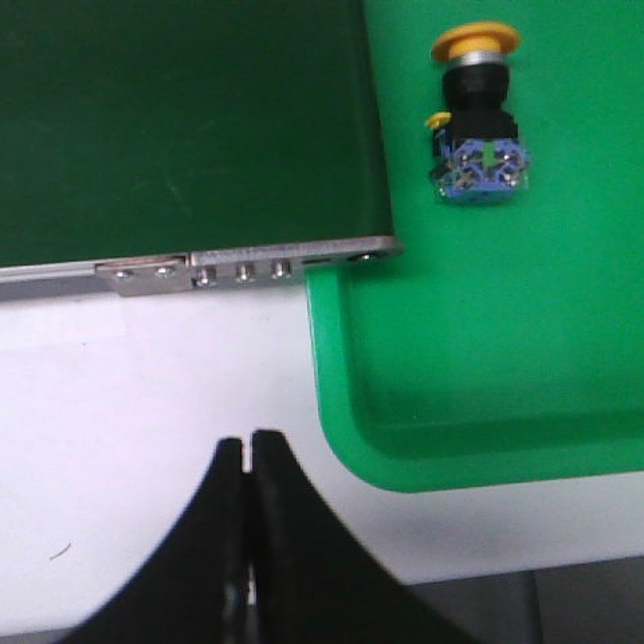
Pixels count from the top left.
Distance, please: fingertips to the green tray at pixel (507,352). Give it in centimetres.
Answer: Approximately 22.3 centimeters.
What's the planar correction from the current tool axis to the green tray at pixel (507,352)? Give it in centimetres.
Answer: 11.6 centimeters right, then 5.6 centimeters down.
